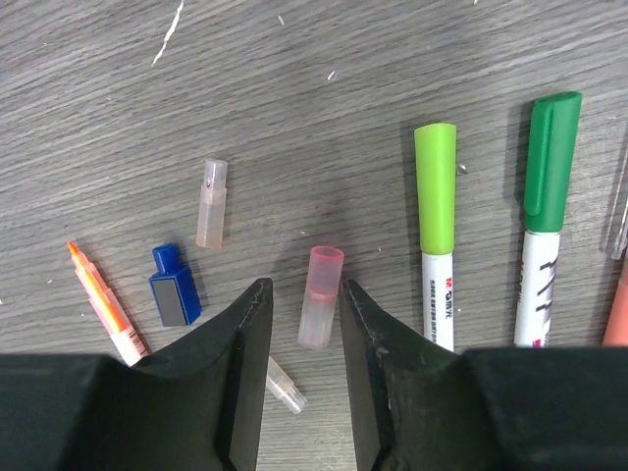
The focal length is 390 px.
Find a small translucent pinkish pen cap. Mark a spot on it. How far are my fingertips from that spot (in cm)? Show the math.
Where the fingertips would meet: pixel (303, 286), depth ≈ 14.9 cm
Small translucent pinkish pen cap: pixel (326, 260), depth ≈ 14.1 cm
Forward = object depth − fingertip depth = 14.1 − 14.9 = -0.8 cm
Right of the fingertips ≈ 0.9 cm
Down from the fingertips ≈ -1.0 cm
Straight-line distance = √(forward² + right² + down²) = √((-0.8)² + 0.9² + (-1.0)²) = 1.6 cm
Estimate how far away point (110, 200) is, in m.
0.162
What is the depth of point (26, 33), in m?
0.148
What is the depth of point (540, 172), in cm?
11.5
